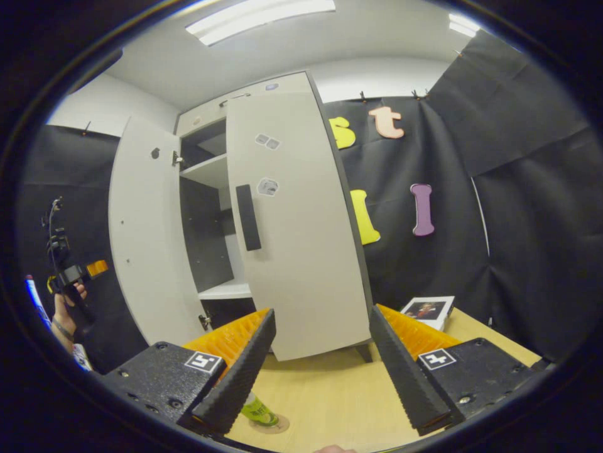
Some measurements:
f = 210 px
Would the spot at pixel column 401, row 99 be more than 200 cm from the camera in this shot? Yes or no?
No.
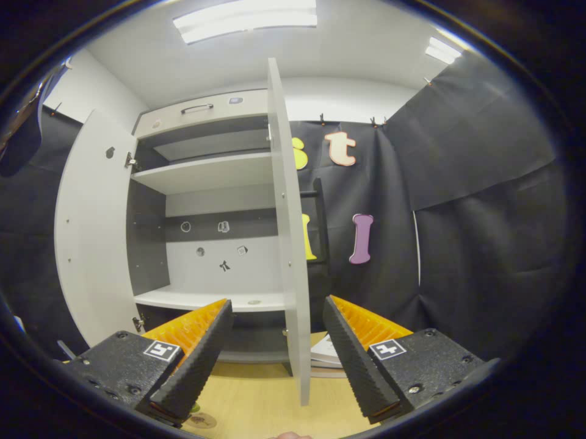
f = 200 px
Would the spot at pixel column 360, row 233 be more than 200 cm from the camera in this shot? Yes or no?
No.
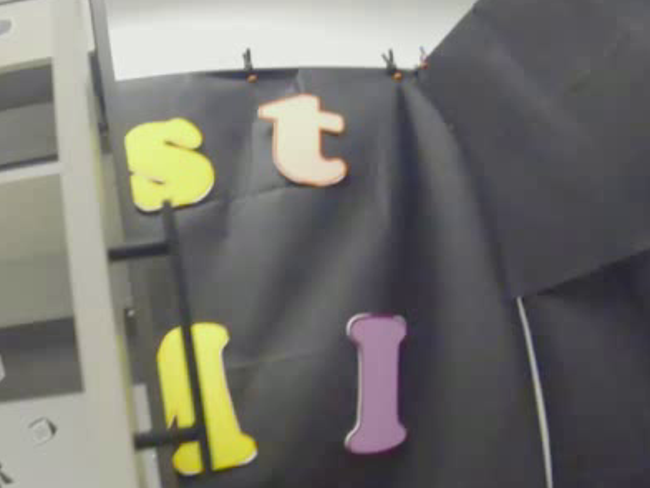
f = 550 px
Would the spot at pixel column 106, row 359 be more than 26 cm from the camera in this shot? Yes or no?
No.
